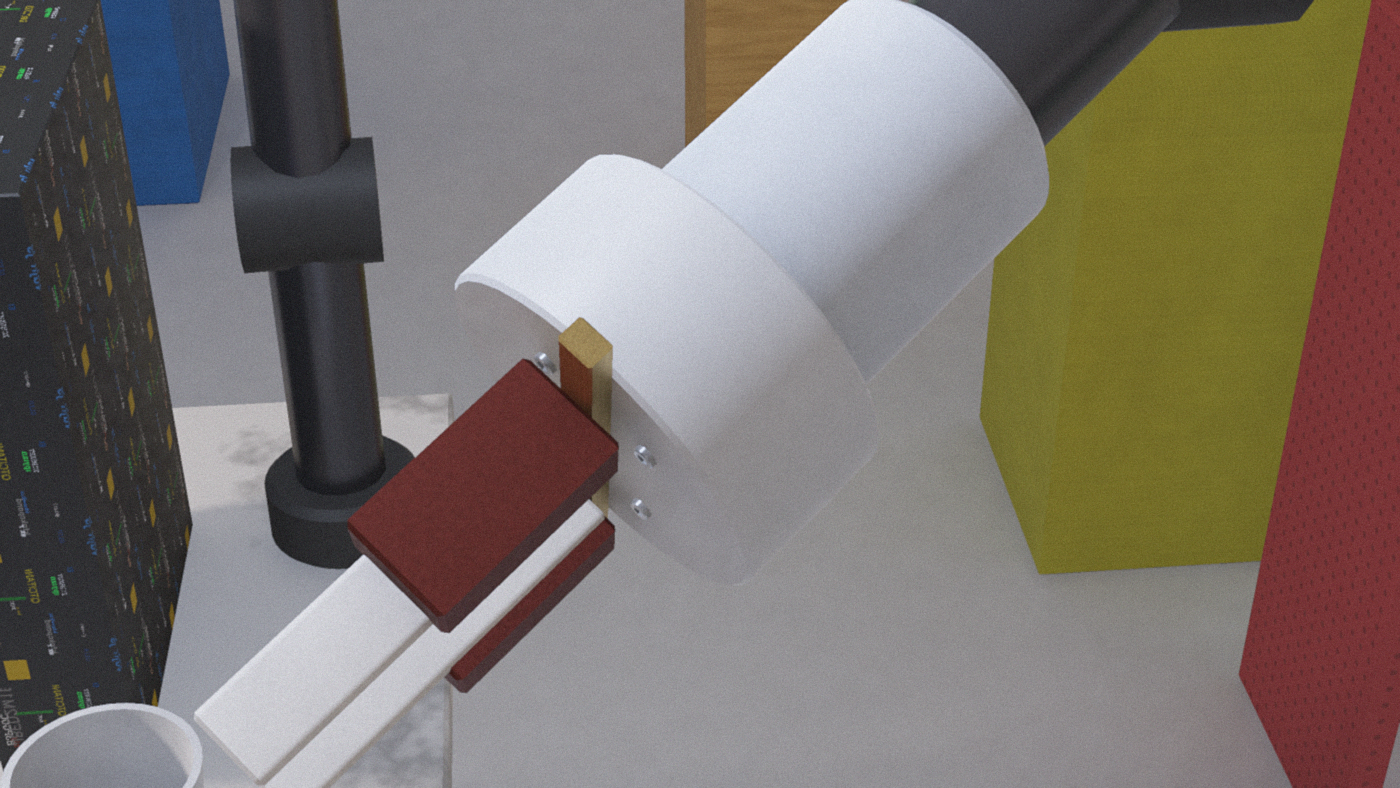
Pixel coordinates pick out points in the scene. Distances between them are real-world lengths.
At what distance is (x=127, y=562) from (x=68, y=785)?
135 millimetres

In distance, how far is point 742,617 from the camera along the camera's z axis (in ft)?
7.133

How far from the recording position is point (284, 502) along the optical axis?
36.78 inches

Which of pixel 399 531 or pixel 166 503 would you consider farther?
pixel 166 503

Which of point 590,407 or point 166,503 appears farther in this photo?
point 166,503

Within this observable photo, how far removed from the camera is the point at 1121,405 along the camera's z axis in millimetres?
2112

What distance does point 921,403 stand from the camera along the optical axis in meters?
2.522

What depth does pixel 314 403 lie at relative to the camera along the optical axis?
90.8 centimetres

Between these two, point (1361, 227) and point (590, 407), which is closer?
point (590, 407)

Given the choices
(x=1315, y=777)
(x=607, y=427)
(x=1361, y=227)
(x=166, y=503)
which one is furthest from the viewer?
(x=1315, y=777)

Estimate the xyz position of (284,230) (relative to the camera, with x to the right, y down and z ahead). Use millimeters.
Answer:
(-177, -69, 850)

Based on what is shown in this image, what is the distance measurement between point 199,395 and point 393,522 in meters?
2.262

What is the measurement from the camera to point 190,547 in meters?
0.960

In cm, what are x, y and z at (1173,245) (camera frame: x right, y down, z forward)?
(47.6, -14.9, 200.9)

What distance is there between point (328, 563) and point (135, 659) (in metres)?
0.132

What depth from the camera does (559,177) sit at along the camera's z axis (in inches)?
119.47

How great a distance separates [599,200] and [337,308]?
0.527m

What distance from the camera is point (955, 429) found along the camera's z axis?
247.4 cm

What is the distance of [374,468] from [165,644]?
0.410 ft

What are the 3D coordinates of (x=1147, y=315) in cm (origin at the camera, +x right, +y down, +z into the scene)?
(45.9, -8.1, 205.2)

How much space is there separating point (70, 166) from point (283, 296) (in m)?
0.144

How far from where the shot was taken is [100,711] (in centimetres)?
69.8

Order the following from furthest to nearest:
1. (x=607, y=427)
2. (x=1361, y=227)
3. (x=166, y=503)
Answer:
(x=1361, y=227) > (x=166, y=503) > (x=607, y=427)
